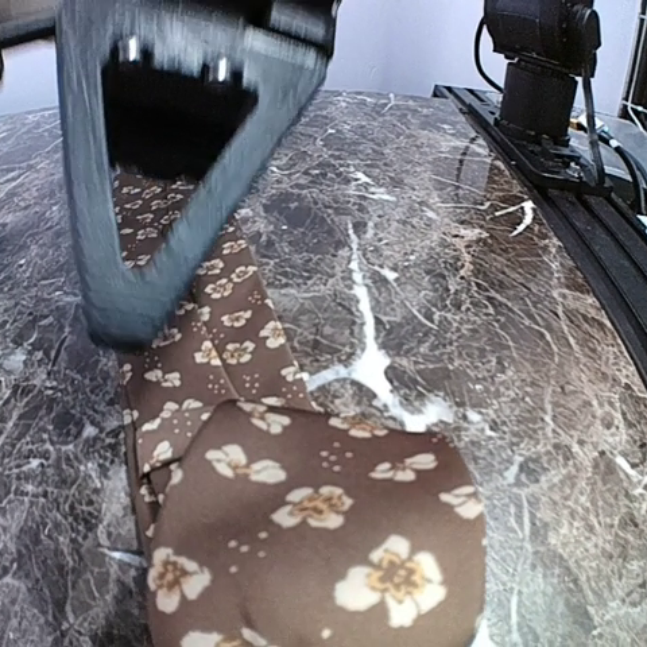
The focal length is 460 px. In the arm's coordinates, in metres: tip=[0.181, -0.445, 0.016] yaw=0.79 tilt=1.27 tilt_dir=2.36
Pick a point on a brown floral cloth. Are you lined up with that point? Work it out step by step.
Brown floral cloth: at (299, 525)
Where the gripper would land, going straight down: (292, 570)
Offset right in the picture ≈ 0.001 m
Offset up in the picture ≈ -0.008 m (as if seen from straight overhead; perspective puts the point's pixel above the landing spot)
Picture right, in the arm's axes = (cos(yaw), sin(yaw)) = (cos(0.79), sin(0.79)) = (0.704, 0.710)
Picture up, in the arm's axes = (-sin(yaw), cos(yaw)) = (-0.710, 0.704)
Move = offset right × picture right + offset up × picture up = 0.001 × (0.704, 0.710) + (-0.008) × (-0.710, 0.704) = (0.006, -0.005) m
New position = tip + move = (0.181, -0.445) + (0.006, -0.005) = (0.187, -0.450) m
Length of the move = √(0.006² + (-0.005)²) = 0.008 m
Lined up (within 0.02 m)? 0.008 < 0.02, so yes
